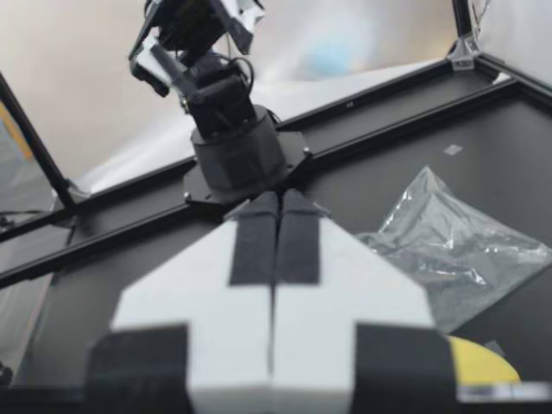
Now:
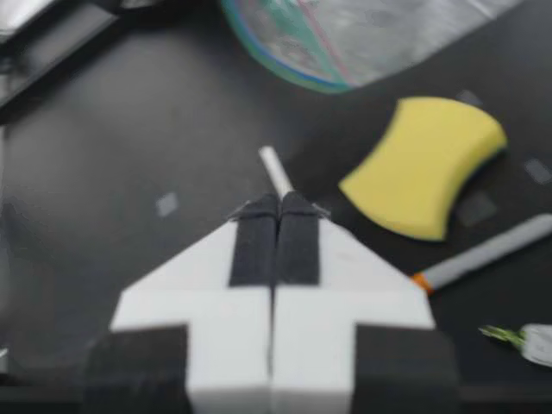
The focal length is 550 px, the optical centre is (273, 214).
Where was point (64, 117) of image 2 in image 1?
[113, 279]
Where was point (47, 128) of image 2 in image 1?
[95, 285]
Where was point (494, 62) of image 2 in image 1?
[518, 322]
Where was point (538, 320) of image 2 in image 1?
out of view
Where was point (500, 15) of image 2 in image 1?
[526, 282]
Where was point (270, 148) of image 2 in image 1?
hidden
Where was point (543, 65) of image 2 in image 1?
out of view
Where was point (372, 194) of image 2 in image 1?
out of view
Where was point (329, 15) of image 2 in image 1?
[375, 248]
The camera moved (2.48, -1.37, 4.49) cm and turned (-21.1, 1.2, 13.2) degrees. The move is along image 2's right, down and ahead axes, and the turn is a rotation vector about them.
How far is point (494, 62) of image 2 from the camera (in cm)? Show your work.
Same point in image 1: (518, 322)
Lens distortion: small
With the camera's turn undone = (518, 322) rotated by (21.1, -1.2, -13.2) degrees = (502, 61)
Parallax in x = 502 - 494 = 8 px, too small to triangulate
Depth ~ 40.9 cm
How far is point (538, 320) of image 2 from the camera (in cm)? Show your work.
Same point in image 1: out of view, so can't triangulate
Depth ~ 30.5 cm
